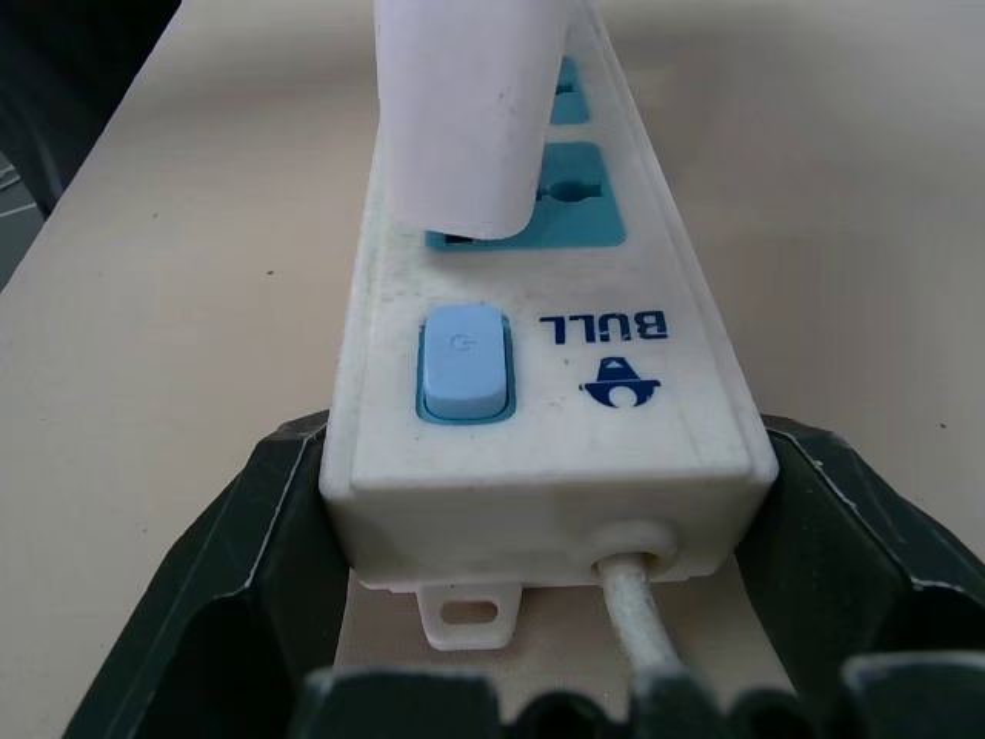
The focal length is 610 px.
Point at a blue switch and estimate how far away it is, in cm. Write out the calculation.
Pixel: (464, 345)
Endpoints: (420, 363), (507, 363)
Span in the image = 507 − 420 = 87 px
Physical span ≈ 1.1 cm
Depth = focal length × physical span / span in the image = 610 × 1.1 / 87 = 7.7 cm
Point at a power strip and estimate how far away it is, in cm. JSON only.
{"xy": [545, 416], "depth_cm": 7.6}
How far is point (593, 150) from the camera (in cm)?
11.6
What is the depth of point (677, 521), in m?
0.076
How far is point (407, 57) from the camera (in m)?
0.072
